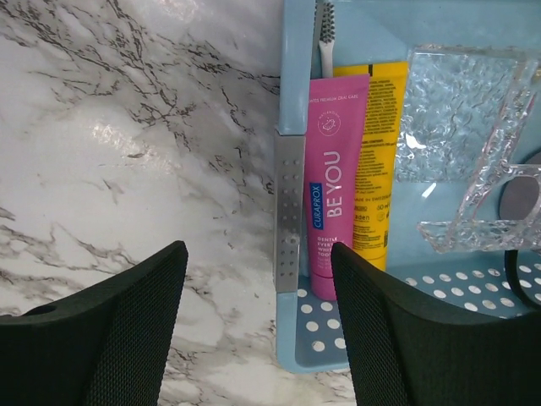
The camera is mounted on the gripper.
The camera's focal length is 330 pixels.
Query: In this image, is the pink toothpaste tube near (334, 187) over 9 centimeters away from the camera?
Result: Yes.
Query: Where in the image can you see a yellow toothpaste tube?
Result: (376, 169)
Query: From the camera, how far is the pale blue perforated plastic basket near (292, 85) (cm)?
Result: 11.6 centimeters.
